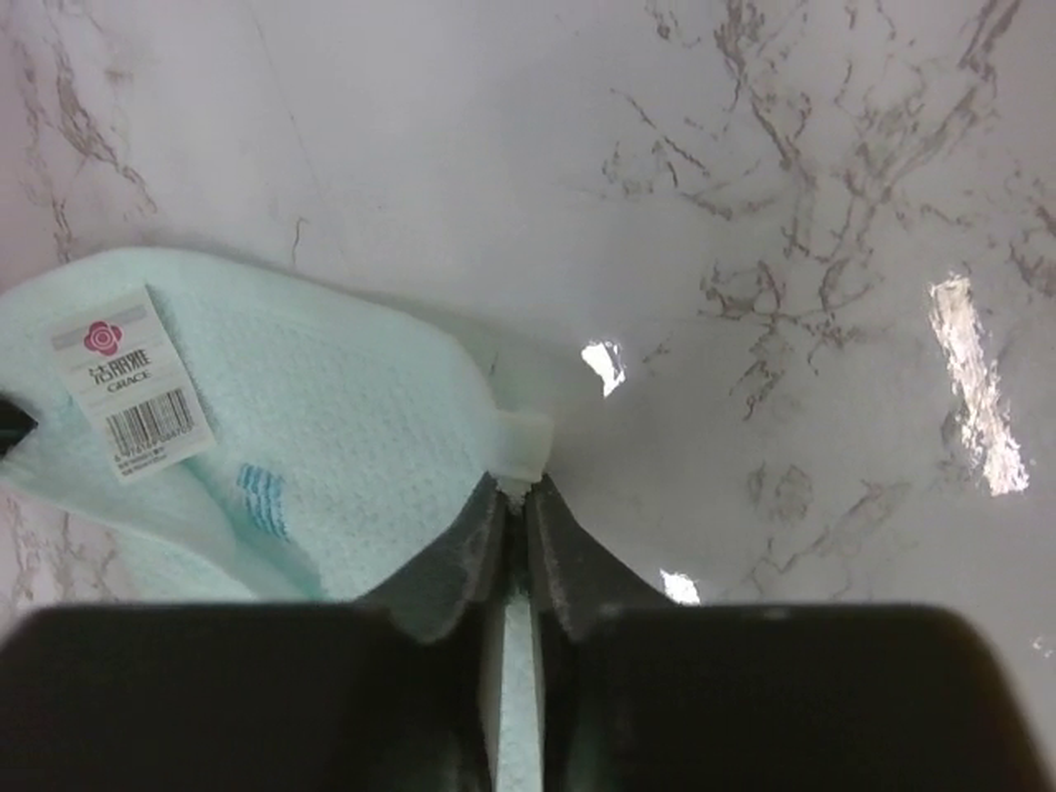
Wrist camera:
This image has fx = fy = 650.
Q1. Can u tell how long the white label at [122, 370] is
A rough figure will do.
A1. 5 cm

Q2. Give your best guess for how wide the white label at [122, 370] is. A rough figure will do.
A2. 3 cm

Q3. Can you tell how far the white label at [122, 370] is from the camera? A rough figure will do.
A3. 18 cm

